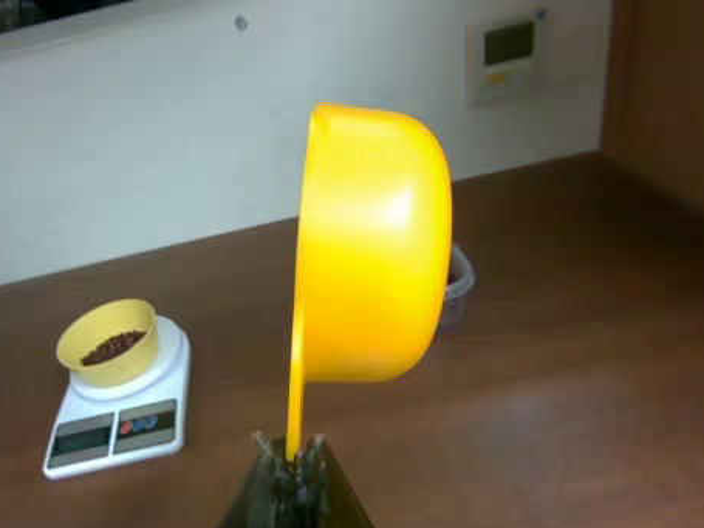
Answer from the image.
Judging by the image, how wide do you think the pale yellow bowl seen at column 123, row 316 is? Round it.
11 cm.
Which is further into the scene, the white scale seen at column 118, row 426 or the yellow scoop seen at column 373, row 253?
The white scale.
